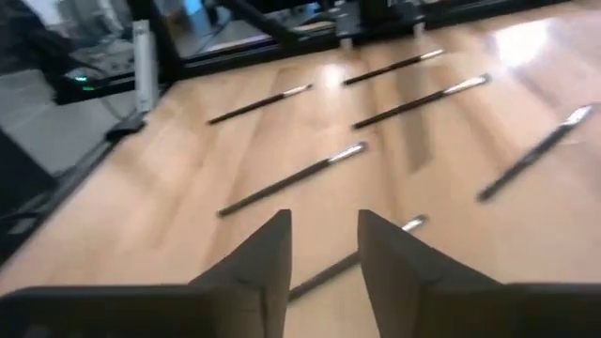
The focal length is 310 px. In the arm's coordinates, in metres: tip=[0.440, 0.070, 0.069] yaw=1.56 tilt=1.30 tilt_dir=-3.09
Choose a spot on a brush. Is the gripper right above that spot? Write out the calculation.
Brush: pixel (340, 267)
Where the gripper would land: (352, 330)
Gap right in the picture ≈ -0.002 m
Gap up in the picture ≈ 0.038 m
Picture right, in the arm's axes = (cos(yaw), sin(yaw)) = (cos(1.56), sin(1.56)) = (0.011, 1.000)
Picture up, in the arm's axes = (-sin(yaw), cos(yaw)) = (-1.000, 0.011)
Move = gap right · picture right + gap up · picture up = -0.002 · (0.011, 1.000) + 0.038 · (-1.000, 0.011) = (-0.038, -0.002) m
New position = tip + move = (0.440, 0.070) + (-0.038, -0.002) = (0.402, 0.068) m
Length of the move = √((-0.038)² + (-0.002)²) = 0.038 m
Lined up (within 0.02 m)? 0.038 ≥ 0.02, so no
